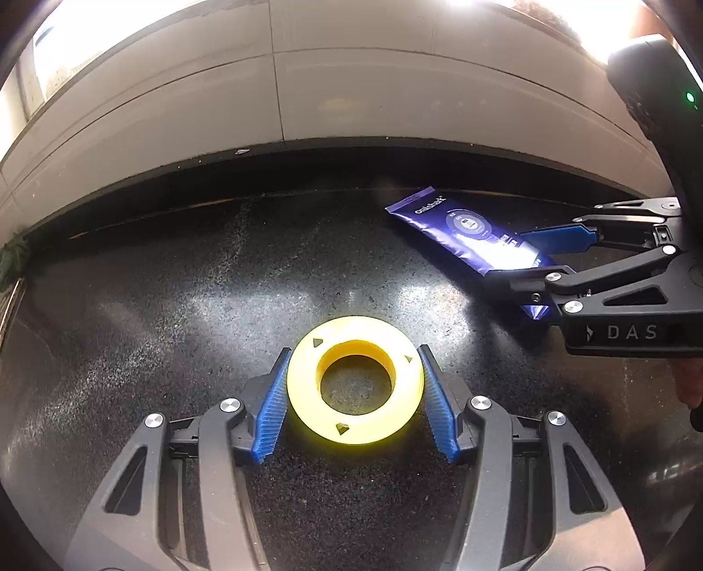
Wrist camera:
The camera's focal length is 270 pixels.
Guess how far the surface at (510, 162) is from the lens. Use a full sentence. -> Seen from the camera, the surface at (510, 162) lies at a depth of 191 mm.
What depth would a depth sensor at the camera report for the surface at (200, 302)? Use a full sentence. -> In camera coordinates, the surface at (200, 302) has a depth of 147 mm.
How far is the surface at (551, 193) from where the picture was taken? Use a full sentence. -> Relative to the camera, the surface at (551, 193) sits at a depth of 213 mm.
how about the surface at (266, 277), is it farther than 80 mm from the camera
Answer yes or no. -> Yes
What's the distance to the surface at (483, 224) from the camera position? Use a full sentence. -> The camera depth at the surface at (483, 224) is 169 mm.
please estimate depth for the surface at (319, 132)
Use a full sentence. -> The distance from the camera to the surface at (319, 132) comes out to 185 mm.
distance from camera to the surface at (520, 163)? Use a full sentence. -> Looking through the camera, the surface at (520, 163) is about 190 mm away.
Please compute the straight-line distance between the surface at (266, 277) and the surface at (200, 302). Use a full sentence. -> The surface at (266, 277) and the surface at (200, 302) are 46 mm apart.
